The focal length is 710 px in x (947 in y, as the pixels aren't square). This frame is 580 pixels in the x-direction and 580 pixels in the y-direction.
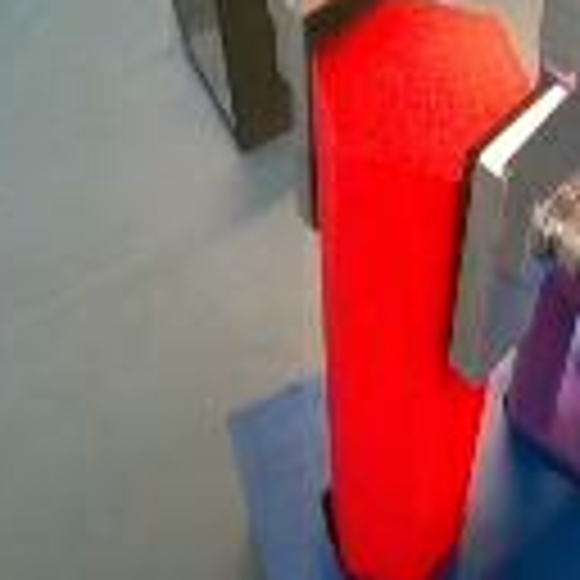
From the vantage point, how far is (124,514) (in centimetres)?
28.3

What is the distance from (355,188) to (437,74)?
0.02 m

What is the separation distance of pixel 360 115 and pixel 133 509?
0.624ft

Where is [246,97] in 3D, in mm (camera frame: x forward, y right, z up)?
(366, -20, 70)

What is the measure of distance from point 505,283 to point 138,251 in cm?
25.2

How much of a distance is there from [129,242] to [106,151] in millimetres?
56

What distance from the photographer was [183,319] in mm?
330

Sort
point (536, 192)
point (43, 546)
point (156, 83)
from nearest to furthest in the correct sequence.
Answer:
point (536, 192), point (43, 546), point (156, 83)

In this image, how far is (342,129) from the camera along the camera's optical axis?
0.13m

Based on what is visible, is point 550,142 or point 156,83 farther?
point 156,83

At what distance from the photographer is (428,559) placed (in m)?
0.19

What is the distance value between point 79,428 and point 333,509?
145 mm

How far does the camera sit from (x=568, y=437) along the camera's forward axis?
213 mm

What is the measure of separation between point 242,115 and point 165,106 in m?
0.06

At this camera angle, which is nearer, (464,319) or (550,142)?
(550,142)

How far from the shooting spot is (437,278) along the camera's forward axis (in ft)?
0.46

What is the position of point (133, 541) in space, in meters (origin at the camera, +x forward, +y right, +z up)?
(0.276, -0.060, -0.073)

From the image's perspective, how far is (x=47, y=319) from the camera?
33.9 centimetres

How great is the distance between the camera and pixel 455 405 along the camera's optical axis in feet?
0.53

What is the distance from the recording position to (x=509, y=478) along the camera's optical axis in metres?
0.21

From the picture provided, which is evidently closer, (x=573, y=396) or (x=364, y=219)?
(x=364, y=219)

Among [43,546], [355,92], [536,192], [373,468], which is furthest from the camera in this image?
[43,546]

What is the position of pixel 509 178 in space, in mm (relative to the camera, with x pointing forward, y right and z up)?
(112, 35, 13)
